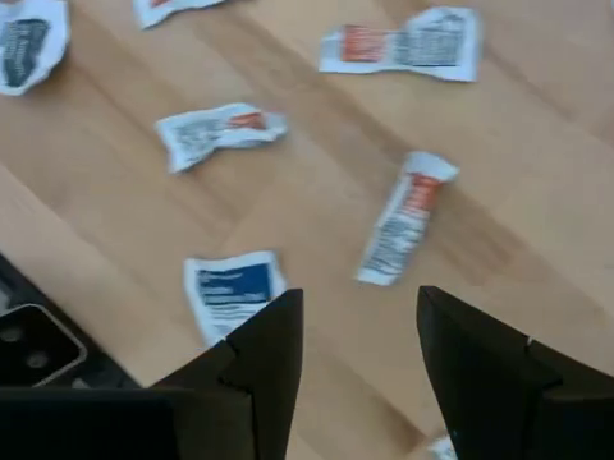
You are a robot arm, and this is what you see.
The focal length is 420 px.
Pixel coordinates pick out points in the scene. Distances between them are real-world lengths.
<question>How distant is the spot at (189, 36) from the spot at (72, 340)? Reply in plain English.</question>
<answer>Approximately 16.4 centimeters.</answer>
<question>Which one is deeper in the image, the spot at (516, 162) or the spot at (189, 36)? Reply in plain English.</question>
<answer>I'd go with the spot at (189, 36).</answer>
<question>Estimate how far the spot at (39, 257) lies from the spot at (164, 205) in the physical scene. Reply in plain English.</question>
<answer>The distance is about 8.6 centimeters.</answer>
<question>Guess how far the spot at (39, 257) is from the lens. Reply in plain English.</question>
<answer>Somewhere near 23.0 centimeters.</answer>
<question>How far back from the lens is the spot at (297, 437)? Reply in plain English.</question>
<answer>Roughly 20.7 centimeters from the viewpoint.</answer>
